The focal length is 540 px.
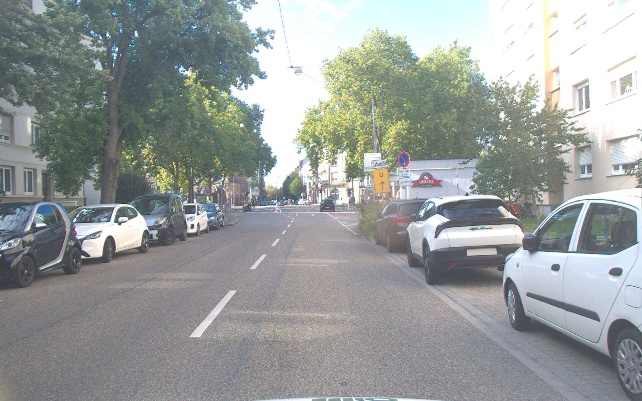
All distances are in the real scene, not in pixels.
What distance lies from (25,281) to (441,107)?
5209cm

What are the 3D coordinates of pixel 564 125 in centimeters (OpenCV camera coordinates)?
(1031, -298, 2335)

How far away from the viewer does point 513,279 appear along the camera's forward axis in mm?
6554

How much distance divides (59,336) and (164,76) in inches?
807

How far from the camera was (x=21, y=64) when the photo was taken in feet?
46.2

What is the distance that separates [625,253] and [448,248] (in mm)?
5042

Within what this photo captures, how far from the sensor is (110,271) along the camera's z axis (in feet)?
39.9

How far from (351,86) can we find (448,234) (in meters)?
46.4

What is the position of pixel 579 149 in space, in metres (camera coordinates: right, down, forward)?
(11.69, -2.12, 24.95)

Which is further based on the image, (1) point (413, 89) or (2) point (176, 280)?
(1) point (413, 89)

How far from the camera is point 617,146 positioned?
2145 centimetres

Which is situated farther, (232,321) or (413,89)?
(413,89)

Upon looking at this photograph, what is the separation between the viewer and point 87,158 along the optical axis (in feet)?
89.5

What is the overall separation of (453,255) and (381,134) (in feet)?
168

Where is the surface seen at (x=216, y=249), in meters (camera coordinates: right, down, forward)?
(-3.49, 1.59, 17.11)

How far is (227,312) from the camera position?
7.38 meters

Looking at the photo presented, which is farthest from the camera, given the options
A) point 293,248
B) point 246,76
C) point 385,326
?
point 246,76

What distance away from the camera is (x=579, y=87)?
24.7 meters

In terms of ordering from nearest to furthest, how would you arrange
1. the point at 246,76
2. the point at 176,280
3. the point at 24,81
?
1. the point at 176,280
2. the point at 24,81
3. the point at 246,76

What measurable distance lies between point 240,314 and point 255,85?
23110 mm

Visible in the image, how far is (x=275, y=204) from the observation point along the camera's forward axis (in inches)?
2425

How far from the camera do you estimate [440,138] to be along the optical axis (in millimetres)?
55293

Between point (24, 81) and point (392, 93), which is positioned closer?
point (24, 81)
